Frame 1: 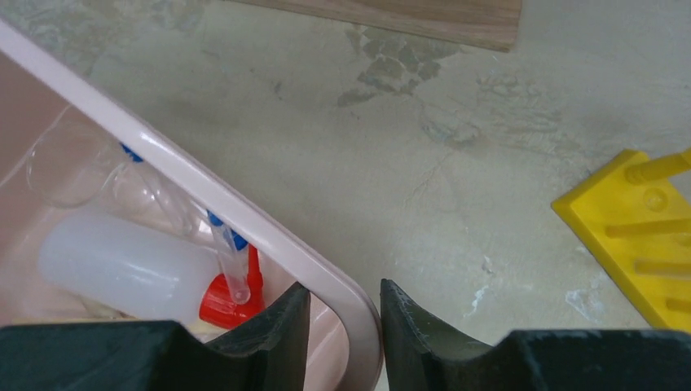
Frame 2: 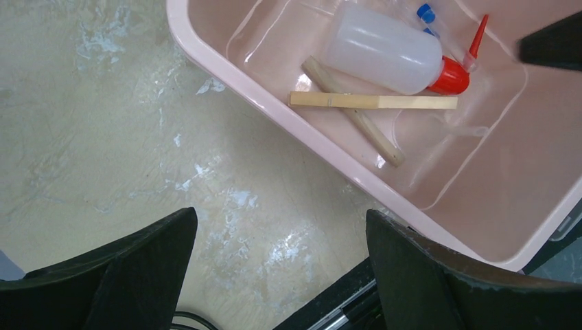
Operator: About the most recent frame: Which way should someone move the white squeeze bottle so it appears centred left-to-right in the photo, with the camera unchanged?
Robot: left
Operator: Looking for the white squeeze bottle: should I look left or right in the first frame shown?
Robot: left
